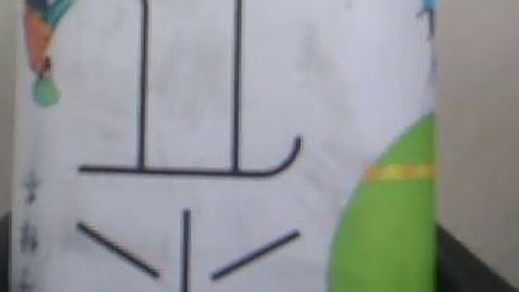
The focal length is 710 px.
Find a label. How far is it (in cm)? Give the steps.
Location: (223, 120)
Endpoints: (17, 102), (433, 104)
Span in the image = √((433 − 17)² + (104 − 102)²) = 416 px
Physical span ≈ 5.3 cm
Depth = focal length × physical span ÷ span in the image = 710 × 5.3 ÷ 416 = 9.0 cm
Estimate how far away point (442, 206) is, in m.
0.172
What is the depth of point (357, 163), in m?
0.083
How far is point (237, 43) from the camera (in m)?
0.083
